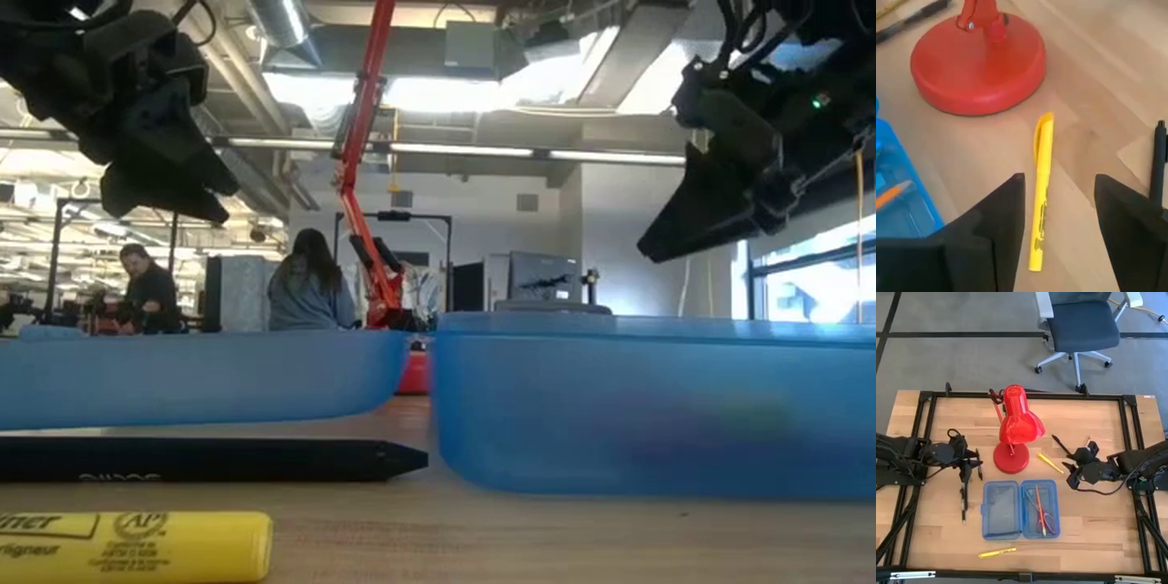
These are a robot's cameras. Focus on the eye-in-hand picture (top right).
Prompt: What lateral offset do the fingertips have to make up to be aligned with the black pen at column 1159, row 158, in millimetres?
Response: 94 millimetres right

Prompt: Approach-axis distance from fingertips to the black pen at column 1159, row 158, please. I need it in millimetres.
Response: ~112 millimetres

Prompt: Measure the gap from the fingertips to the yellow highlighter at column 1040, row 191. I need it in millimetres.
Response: ~102 millimetres

